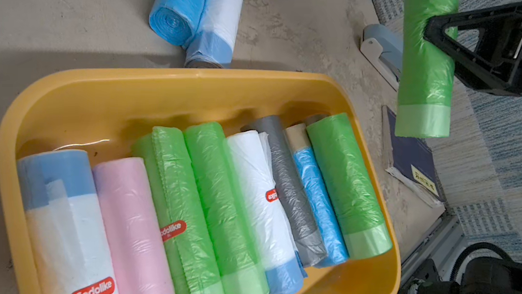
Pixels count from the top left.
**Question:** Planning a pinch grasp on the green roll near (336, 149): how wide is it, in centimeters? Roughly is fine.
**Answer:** 5cm.

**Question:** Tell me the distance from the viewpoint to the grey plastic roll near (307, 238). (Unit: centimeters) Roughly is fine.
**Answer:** 32cm.

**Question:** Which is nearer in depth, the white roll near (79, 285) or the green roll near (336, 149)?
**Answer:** The white roll.

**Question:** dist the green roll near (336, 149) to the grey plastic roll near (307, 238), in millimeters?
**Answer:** 93mm.

